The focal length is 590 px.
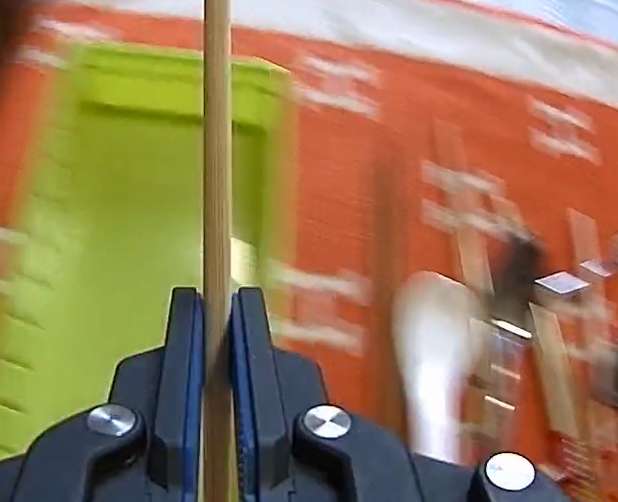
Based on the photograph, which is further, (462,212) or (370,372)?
(462,212)

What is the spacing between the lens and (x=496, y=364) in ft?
1.02

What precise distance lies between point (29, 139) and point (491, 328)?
0.28 m

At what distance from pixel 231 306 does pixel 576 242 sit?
0.31 metres

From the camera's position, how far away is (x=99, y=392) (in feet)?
0.86

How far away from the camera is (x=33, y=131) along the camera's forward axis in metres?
0.31

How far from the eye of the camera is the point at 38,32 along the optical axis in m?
0.33

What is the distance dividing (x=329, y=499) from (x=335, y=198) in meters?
0.26

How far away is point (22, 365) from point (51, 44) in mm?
206

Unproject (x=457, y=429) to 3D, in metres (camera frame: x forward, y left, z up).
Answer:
(0.297, -0.081, -0.096)

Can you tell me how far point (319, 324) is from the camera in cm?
30.4

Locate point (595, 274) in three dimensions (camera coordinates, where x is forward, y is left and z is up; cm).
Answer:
(35.6, -18.9, -2.1)

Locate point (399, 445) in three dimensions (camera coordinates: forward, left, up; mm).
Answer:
(83, -14, -29)

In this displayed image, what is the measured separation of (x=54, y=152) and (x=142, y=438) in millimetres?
231

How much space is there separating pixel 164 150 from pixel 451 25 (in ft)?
0.79

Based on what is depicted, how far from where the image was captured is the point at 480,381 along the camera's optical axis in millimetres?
306

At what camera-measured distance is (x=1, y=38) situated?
0.48m

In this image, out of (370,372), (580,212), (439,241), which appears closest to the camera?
(370,372)

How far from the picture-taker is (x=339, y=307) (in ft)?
1.02

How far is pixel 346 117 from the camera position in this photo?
1.175ft

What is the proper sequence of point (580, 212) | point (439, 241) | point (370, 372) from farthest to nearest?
1. point (580, 212)
2. point (439, 241)
3. point (370, 372)

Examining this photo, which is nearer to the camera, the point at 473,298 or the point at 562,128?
the point at 473,298

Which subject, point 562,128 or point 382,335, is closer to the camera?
point 382,335
